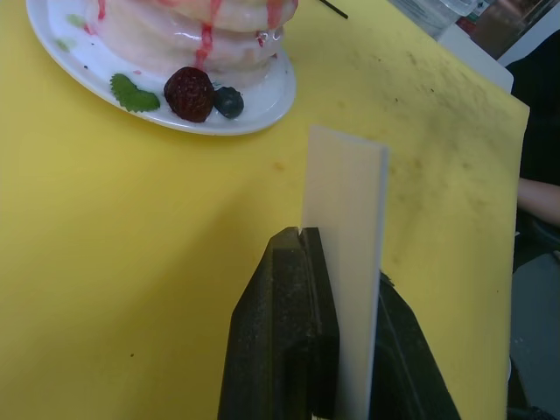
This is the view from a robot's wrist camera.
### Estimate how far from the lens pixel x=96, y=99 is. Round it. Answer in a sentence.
The depth is 0.13 meters.

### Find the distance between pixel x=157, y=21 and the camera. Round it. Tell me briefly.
About 0.11 meters from the camera.

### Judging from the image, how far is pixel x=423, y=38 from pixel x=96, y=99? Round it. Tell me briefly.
approx 0.33 meters

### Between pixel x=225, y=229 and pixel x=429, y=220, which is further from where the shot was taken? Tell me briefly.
Farther: pixel x=429, y=220

